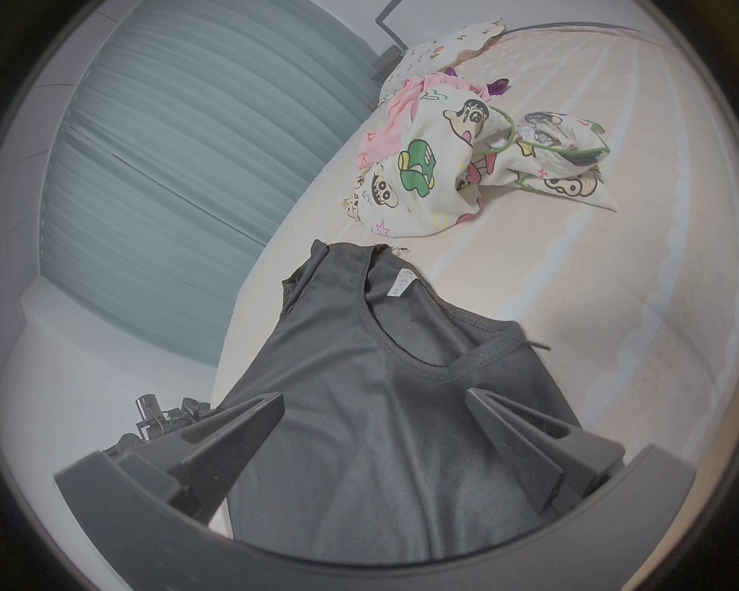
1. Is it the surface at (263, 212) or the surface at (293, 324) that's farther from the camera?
surface at (263, 212)
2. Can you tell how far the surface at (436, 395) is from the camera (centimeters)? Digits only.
12.3
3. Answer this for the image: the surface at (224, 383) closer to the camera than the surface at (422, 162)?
no
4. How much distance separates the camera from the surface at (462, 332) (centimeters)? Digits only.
12.3
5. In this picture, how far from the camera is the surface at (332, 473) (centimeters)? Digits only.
14.4
